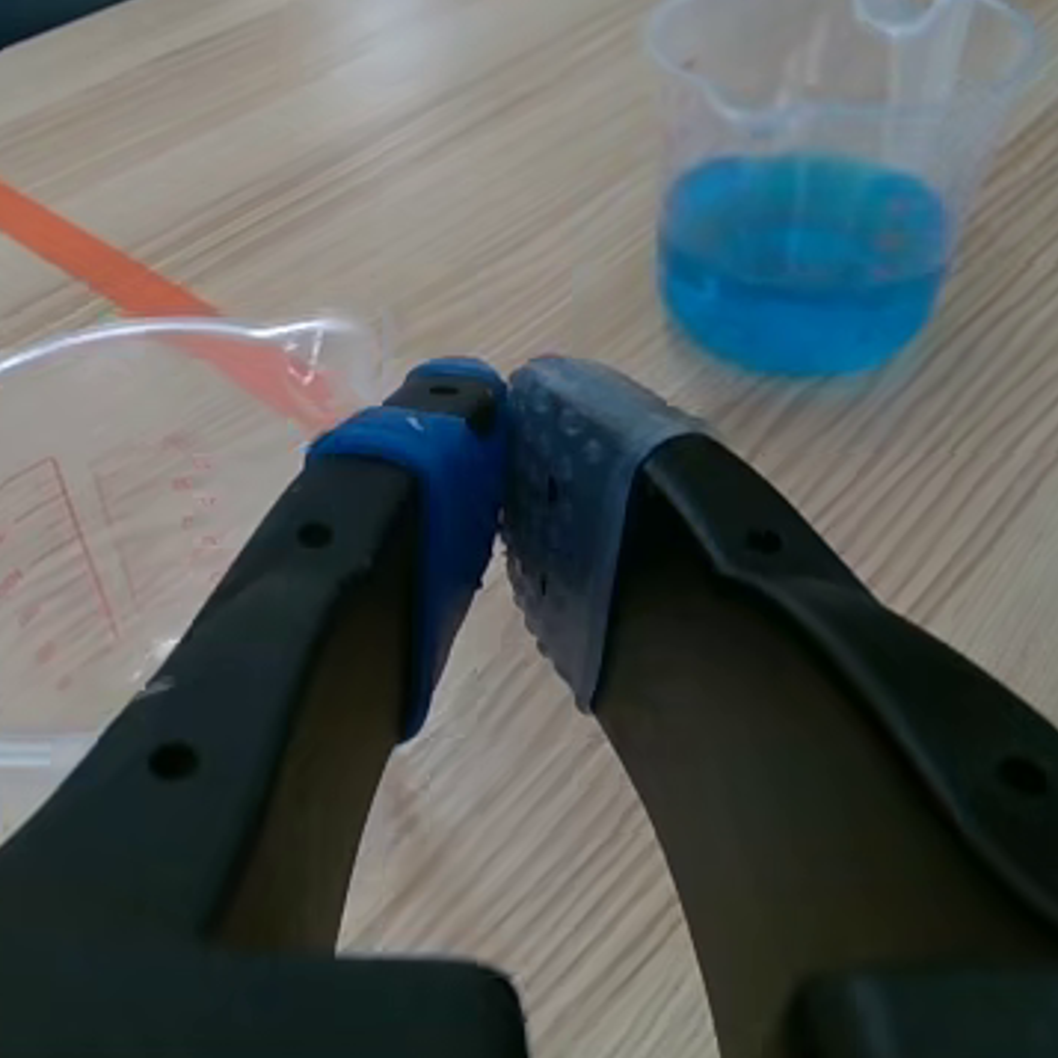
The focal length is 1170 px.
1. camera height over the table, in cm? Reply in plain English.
The camera is at 20.8 centimeters.
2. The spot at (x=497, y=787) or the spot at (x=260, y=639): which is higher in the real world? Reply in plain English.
It's the spot at (x=260, y=639).
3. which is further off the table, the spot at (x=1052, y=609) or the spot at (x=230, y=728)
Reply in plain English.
The spot at (x=230, y=728) is higher.
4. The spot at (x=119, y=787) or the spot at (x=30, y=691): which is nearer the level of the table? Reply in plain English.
It's the spot at (x=30, y=691).
